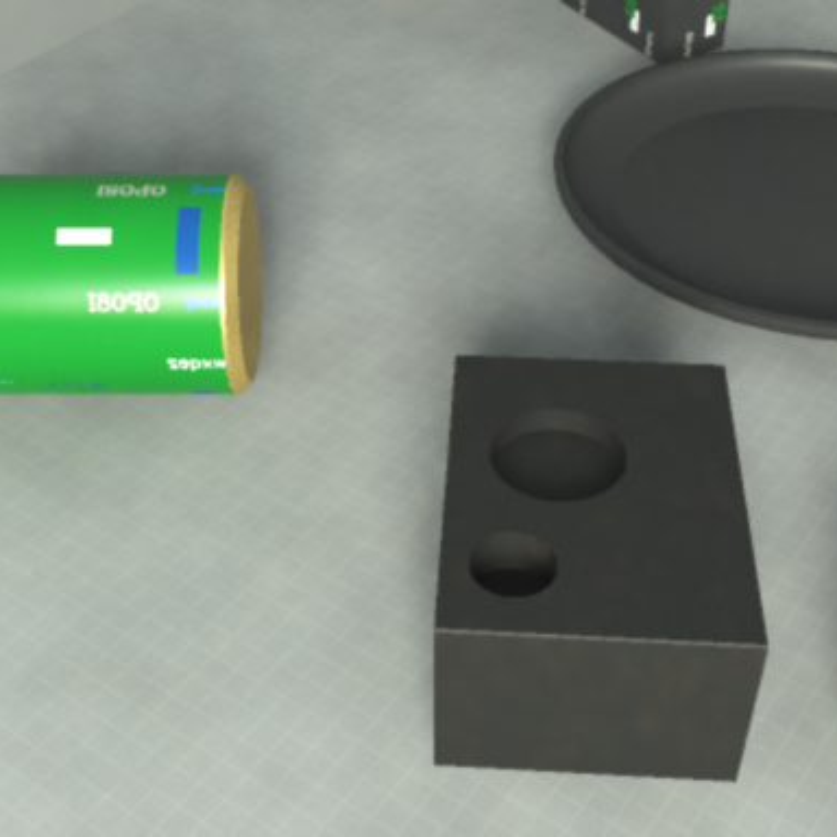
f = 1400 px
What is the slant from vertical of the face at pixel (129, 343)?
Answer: 5°
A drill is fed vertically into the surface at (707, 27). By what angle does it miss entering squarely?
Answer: 90°
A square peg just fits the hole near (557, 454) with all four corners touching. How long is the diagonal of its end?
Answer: 3.7 cm
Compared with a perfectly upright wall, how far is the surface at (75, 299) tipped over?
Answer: 28°
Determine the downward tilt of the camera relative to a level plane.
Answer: 41°
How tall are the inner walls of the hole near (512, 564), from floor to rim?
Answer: 1.4 cm
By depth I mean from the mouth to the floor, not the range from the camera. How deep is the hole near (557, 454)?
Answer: 0.8 cm
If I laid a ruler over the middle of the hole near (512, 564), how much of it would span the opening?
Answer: 2.3 cm
